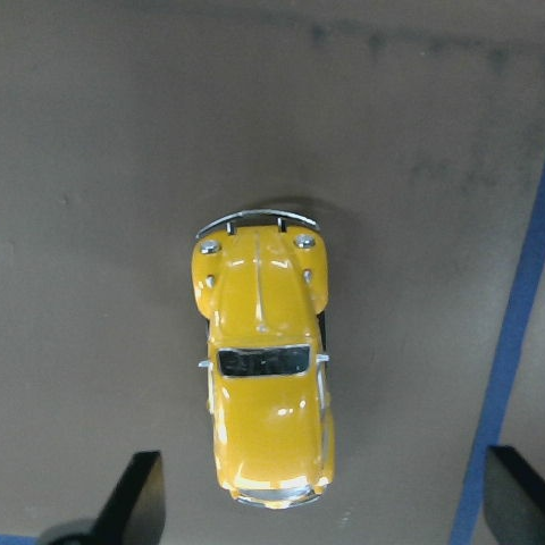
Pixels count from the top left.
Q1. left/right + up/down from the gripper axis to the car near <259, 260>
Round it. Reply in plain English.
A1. To line the gripper up with the car near <259, 260> in its own frame, it should move 2 centimeters left and 6 centimeters up.

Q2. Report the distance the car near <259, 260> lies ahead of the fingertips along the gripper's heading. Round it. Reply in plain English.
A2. The approach-axis offset between the TCP and the car near <259, 260> is 2 centimeters.

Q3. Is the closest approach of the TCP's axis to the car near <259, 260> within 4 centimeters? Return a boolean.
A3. false

